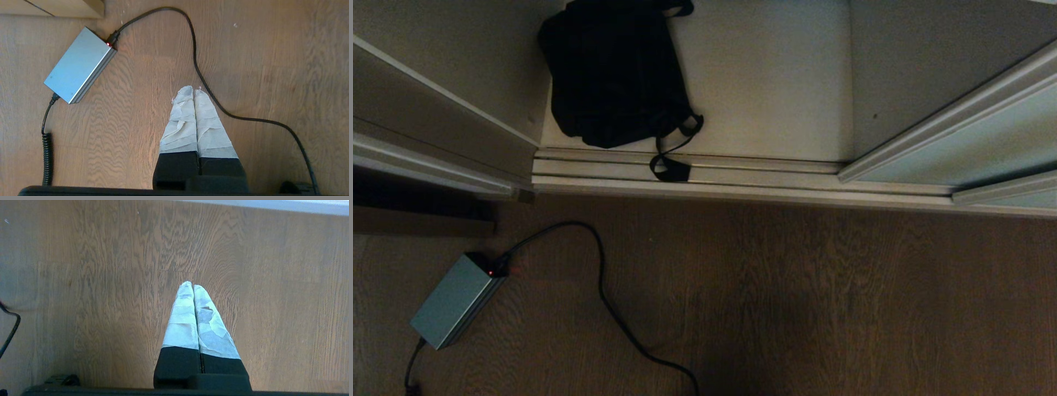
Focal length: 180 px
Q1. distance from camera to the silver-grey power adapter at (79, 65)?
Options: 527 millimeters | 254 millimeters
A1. 527 millimeters

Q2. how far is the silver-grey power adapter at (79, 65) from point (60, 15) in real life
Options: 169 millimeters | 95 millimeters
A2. 169 millimeters

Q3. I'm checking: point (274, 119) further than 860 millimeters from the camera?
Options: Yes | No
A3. No

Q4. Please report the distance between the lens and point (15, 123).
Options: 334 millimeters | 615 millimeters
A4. 615 millimeters

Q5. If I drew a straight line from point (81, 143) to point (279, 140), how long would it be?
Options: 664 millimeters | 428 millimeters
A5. 664 millimeters

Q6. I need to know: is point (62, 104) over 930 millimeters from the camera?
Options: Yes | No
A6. No

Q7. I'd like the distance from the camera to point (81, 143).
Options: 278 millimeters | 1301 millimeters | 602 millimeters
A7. 602 millimeters

